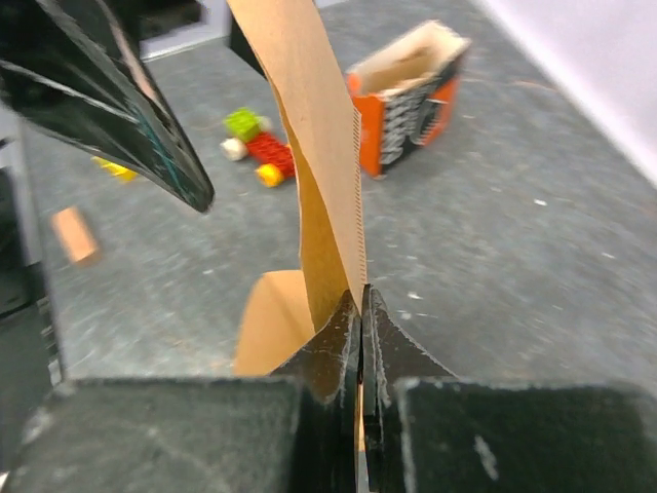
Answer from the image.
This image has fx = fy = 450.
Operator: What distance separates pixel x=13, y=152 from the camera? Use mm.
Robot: I'd say 600 millimetres.
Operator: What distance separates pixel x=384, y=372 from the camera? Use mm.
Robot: I'd say 79 millimetres.
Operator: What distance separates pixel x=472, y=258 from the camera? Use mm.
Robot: I'd say 492 millimetres.
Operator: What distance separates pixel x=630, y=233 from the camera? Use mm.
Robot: I'd say 494 millimetres.
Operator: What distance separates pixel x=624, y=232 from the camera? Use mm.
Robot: I'd say 495 millimetres.
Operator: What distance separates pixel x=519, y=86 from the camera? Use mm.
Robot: I'd say 617 millimetres.
